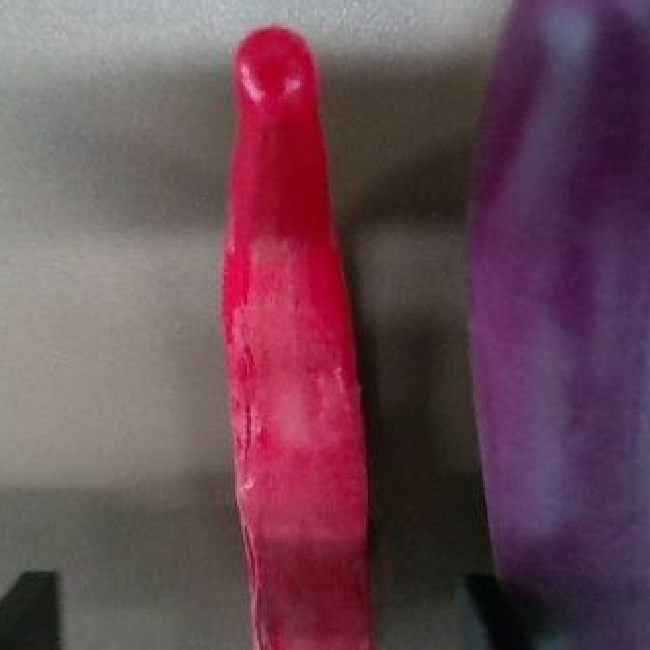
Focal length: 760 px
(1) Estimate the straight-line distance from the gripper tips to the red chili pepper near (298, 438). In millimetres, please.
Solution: 46 millimetres
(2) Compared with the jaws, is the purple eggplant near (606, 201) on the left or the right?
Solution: Right
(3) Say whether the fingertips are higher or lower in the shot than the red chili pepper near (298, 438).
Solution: Lower
